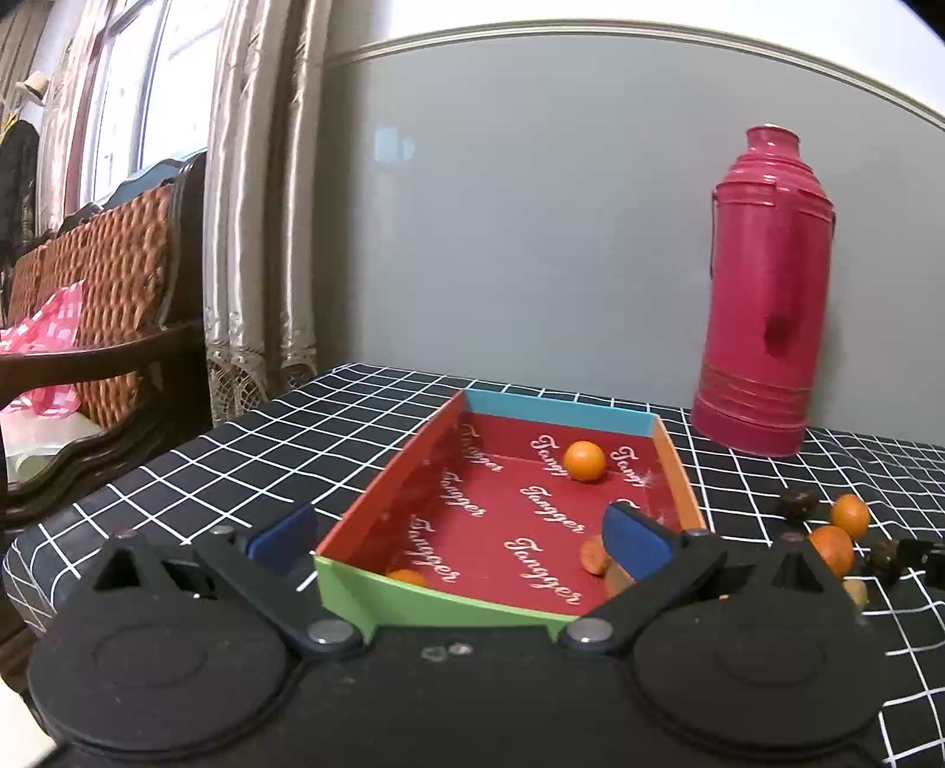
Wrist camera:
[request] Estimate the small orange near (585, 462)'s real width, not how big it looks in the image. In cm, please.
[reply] Somewhere near 3.5cm.
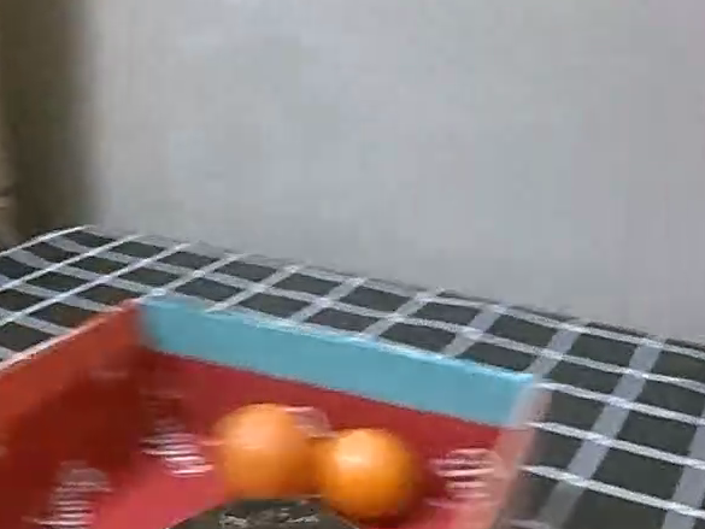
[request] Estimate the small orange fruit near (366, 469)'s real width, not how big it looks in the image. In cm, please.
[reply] Somewhere near 3.6cm.
